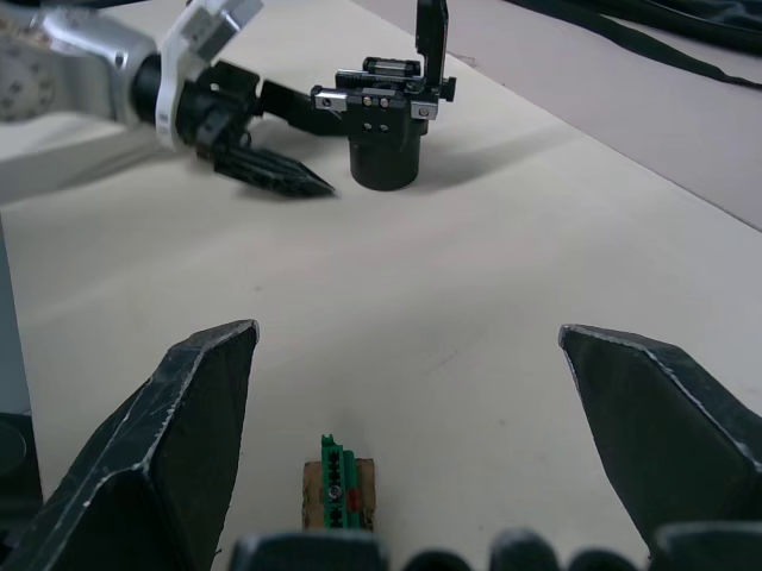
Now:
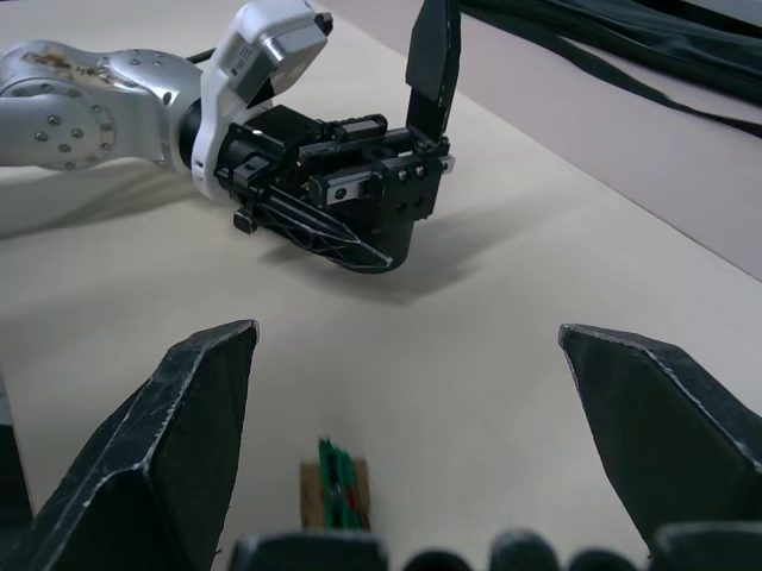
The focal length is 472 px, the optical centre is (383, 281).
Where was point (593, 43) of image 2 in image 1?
[637, 19]
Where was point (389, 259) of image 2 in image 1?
moved
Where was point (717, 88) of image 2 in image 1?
out of view
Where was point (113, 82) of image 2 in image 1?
moved
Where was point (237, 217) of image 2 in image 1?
moved
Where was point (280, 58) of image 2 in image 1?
moved
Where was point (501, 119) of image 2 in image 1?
[533, 104]
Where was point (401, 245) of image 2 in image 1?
moved
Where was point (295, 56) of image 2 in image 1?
moved
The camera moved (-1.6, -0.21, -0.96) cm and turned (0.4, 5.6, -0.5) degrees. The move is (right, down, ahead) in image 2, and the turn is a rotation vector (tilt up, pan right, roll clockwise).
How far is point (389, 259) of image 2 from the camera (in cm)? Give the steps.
Match in image 1: it moved, so can't triangulate
Depth by eye ~ 23.5 cm
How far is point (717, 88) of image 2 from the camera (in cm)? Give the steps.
Match in image 1: out of view, so can't triangulate
Depth by eye ~ 48.3 cm
